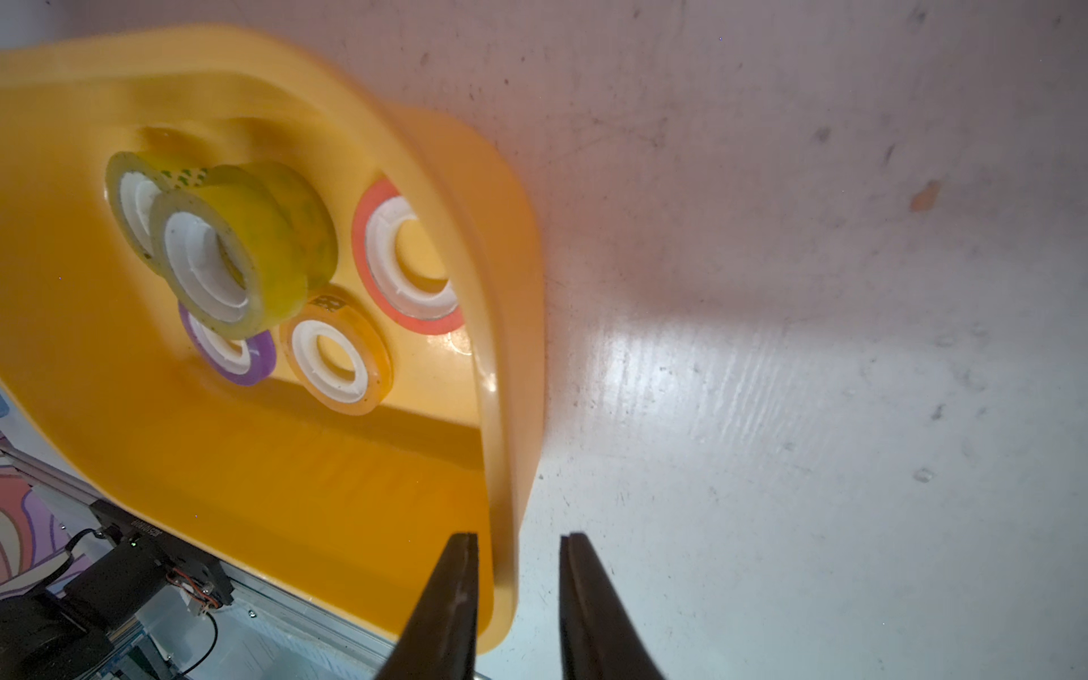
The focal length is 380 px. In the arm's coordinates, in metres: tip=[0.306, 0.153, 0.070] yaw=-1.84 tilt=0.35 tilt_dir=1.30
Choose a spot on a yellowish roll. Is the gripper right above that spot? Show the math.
Yellowish roll: at (236, 228)
Where the gripper would land: (585, 411)
Gap right in the image ≈ -0.116 m
Gap up in the image ≈ 0.062 m
Image right, in the arm's axes = (cos(yaw), sin(yaw)) = (cos(-1.84), sin(-1.84)) = (-0.266, -0.964)
Image up, in the arm's axes = (-sin(yaw), cos(yaw)) = (0.964, -0.266)
Move = gap right × image right + gap up × image up = -0.116 × (-0.266, -0.964) + 0.062 × (0.964, -0.266) = (0.091, 0.095) m
Target = tip + move = (0.306, 0.153) + (0.091, 0.095) = (0.397, 0.248) m
Length of the move = √(0.091² + 0.095²) = 0.132 m
Lined up (within 0.02 m)? 0.132 ≥ 0.02, so no
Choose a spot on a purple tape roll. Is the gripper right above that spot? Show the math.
Purple tape roll: at (247, 366)
Where the gripper would land: (585, 411)
Gap right in the image ≈ -0.175 m
Gap up in the image ≈ -0.012 m (as if seen from straight overhead; perspective puts the point's pixel above the landing spot)
Image right, in the arm's axes = (cos(yaw), sin(yaw)) = (cos(-1.84), sin(-1.84)) = (-0.266, -0.964)
Image up, in the arm's axes = (-sin(yaw), cos(yaw)) = (0.964, -0.266)
Move = gap right × image right + gap up × image up = -0.175 × (-0.266, -0.964) + (-0.012) × (0.964, -0.266) = (0.035, 0.172) m
Target = tip + move = (0.306, 0.153) + (0.035, 0.172) = (0.341, 0.325) m
Length of the move = √(0.035² + 0.172²) = 0.176 m
Lined up (within 0.02 m)? 0.176 ≥ 0.02, so no
